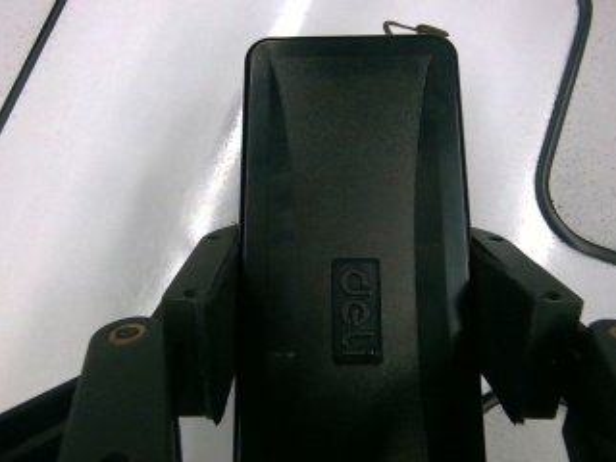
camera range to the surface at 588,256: 11 cm
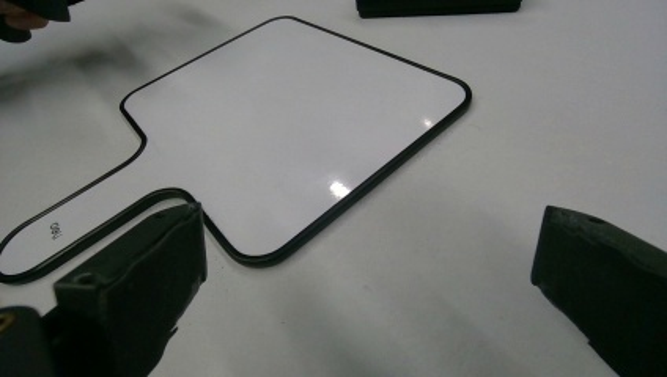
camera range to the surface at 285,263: 15 cm
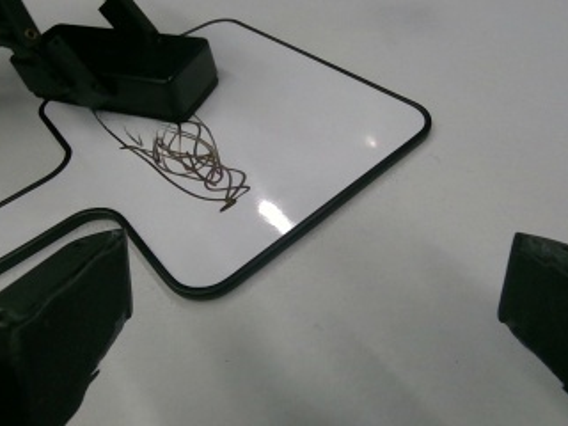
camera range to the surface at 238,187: 19 cm
